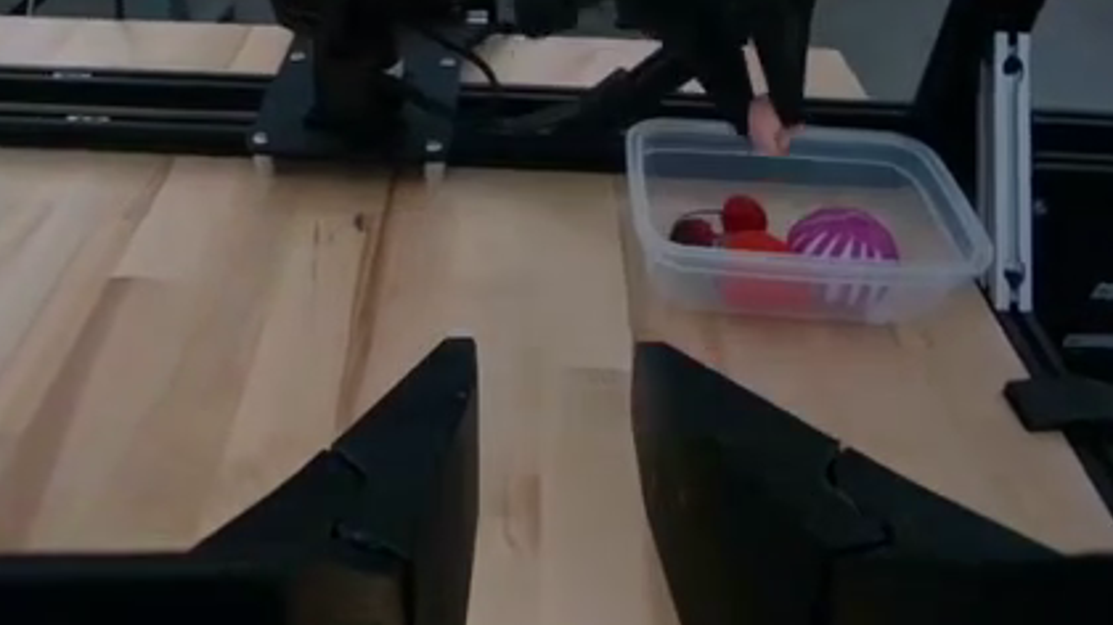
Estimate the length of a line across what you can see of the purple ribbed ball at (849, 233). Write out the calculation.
Physical span ~ 5.1 cm
Endpoints: (791, 228), (894, 237)
Apparent span = sqrt((894 - 791)**2 + (237 - 228)**2) = 103 px
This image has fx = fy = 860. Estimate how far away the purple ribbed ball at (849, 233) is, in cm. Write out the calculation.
Depth = focal length * physical span / apparent span = 860 * 5.1 / 103 = 42.6 cm
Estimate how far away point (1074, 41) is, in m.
2.427
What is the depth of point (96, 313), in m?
0.447
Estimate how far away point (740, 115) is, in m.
0.391
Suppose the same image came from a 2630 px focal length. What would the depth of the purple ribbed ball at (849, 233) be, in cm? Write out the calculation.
Depth = focal length * physical span / apparent span = 2630 * 5.1 / 103 = 130.2 cm
